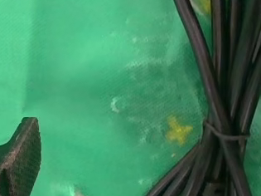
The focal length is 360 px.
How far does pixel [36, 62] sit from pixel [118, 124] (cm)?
I get 5.1cm.
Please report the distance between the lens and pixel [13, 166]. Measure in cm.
12.4cm.
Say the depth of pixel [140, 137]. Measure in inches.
Pixel [140, 137] sits about 6.6in away.
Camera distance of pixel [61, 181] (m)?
Pixel [61, 181] sits about 0.189m away.
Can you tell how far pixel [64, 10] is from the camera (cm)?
That's 16.9cm.
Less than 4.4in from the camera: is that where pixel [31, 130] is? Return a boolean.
False
